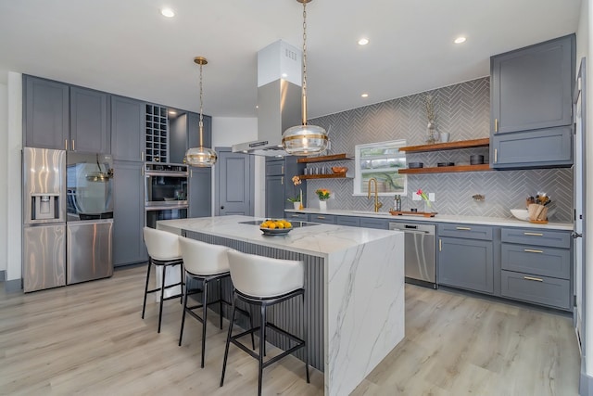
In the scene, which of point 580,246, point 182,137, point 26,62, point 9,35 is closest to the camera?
point 580,246

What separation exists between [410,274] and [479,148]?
1.93 meters

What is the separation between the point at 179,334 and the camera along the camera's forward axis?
258 cm

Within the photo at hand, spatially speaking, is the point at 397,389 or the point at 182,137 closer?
the point at 397,389

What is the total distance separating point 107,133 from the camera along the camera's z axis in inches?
176

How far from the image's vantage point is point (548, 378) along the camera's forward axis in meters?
1.94

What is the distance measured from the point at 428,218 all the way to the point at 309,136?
2.33 metres

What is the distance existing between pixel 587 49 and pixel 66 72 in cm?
518

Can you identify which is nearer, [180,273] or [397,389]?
[397,389]

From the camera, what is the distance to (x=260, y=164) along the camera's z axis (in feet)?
20.1

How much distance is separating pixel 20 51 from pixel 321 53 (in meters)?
3.29

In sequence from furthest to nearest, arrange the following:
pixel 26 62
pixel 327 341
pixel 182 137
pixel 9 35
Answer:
pixel 182 137, pixel 26 62, pixel 9 35, pixel 327 341

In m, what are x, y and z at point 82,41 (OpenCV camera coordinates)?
(-2.17, -1.59, 2.92)

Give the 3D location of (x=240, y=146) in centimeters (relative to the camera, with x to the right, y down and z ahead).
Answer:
(-64, -58, 328)

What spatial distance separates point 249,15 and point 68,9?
1.52m

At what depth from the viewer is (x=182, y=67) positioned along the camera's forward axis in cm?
354

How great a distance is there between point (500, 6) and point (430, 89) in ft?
6.32

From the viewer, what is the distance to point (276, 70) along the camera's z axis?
2971 millimetres

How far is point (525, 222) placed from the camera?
319cm

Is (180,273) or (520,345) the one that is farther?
(180,273)

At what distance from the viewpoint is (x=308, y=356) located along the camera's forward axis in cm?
208

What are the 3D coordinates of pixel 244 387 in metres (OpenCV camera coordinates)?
(-0.34, 1.23, 1.88)

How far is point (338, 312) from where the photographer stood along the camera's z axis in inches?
69.3
